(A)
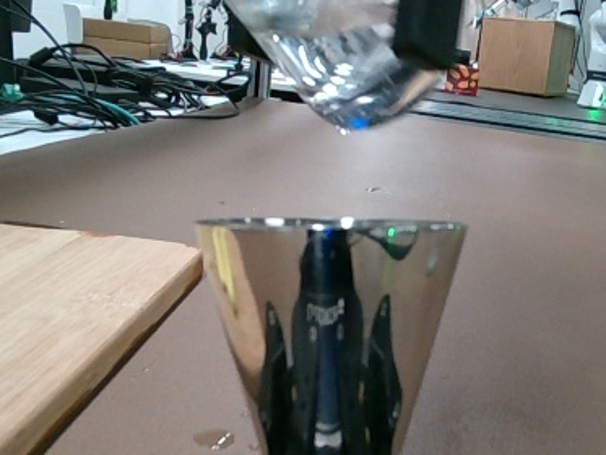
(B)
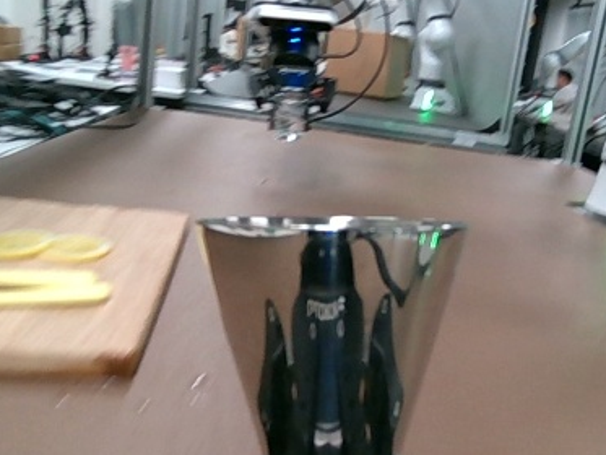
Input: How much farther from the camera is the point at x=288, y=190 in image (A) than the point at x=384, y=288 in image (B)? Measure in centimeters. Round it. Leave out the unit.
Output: 53
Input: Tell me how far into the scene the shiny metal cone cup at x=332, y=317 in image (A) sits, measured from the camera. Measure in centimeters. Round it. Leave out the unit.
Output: 10
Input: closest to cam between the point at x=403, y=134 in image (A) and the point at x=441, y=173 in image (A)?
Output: point at x=441, y=173 in image (A)
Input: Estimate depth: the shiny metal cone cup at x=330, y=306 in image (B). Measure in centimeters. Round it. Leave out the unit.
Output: 10
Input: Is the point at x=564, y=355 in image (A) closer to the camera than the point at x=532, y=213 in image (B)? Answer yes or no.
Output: Yes.
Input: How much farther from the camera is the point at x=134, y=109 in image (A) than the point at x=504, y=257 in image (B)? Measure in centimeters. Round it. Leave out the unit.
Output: 28
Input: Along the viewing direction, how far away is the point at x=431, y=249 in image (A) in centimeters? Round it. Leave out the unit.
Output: 10
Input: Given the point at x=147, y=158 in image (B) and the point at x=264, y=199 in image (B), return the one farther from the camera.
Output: point at x=147, y=158 in image (B)
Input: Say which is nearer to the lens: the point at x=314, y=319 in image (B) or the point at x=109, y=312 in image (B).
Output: point at x=314, y=319 in image (B)
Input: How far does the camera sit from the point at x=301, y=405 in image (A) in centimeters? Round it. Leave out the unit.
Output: 11
